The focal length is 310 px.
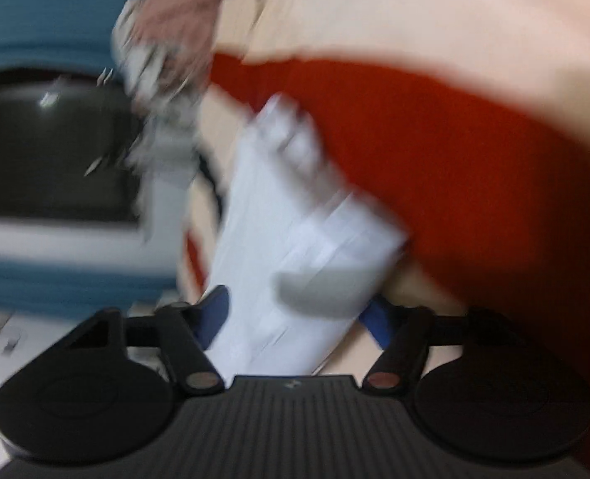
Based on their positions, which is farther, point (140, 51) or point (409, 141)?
point (140, 51)

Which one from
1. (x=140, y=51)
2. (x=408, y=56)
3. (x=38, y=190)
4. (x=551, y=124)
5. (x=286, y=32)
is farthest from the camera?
(x=38, y=190)

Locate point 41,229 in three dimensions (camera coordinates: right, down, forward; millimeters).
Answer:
(-1706, -34, 1564)

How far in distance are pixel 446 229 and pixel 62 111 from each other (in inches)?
82.16

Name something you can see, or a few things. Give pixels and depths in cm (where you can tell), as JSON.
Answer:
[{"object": "dark screen-like panel", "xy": [48, 147], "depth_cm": 143.0}, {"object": "white garment", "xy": [293, 243]}]

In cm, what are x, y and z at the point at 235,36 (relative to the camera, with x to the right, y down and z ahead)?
(-10.6, -35.6, 45.2)

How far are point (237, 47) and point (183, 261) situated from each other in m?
0.524

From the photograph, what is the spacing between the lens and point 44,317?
1.716 m

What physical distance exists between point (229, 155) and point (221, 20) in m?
0.330

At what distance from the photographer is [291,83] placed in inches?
10.04

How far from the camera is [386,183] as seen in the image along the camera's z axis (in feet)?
0.483

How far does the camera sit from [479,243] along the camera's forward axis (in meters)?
0.101

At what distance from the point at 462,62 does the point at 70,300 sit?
2.406 metres

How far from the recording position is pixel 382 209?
0.150 metres

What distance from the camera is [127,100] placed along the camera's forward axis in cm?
150.6

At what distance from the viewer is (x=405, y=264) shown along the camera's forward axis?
0.139 meters

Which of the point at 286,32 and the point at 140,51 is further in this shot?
the point at 140,51

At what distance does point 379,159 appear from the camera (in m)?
0.151
